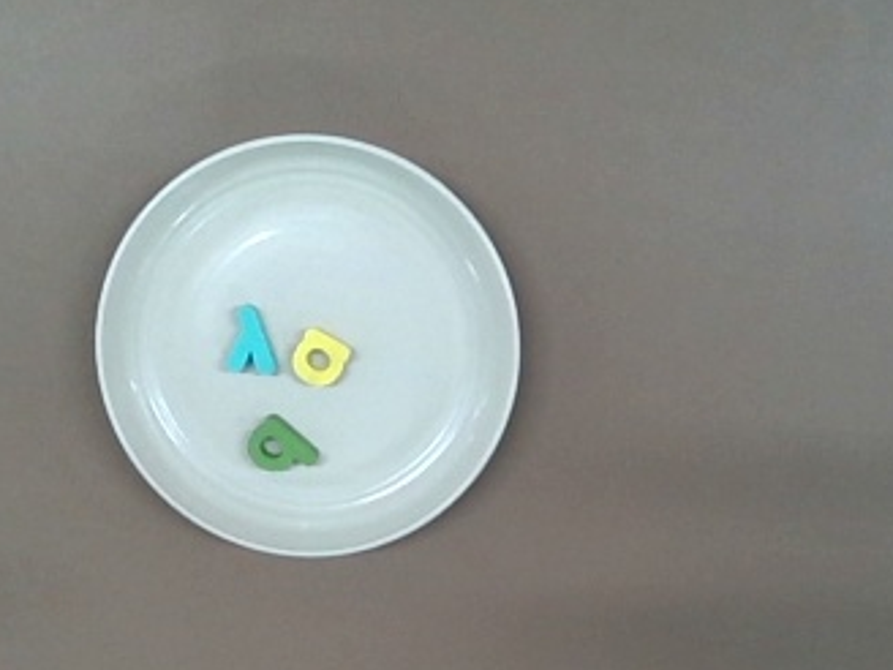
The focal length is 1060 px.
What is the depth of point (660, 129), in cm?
49.0
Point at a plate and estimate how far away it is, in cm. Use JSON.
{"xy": [325, 232], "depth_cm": 49.9}
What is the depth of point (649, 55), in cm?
48.2
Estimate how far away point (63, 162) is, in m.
0.499
